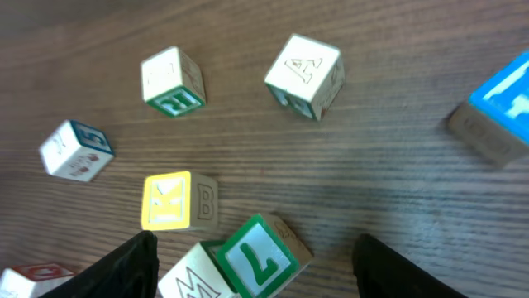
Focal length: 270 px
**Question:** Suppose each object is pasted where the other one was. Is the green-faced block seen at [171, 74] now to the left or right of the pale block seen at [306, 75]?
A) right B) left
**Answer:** A)

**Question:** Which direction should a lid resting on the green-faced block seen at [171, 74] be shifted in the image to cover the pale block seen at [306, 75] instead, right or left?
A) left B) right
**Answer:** B)

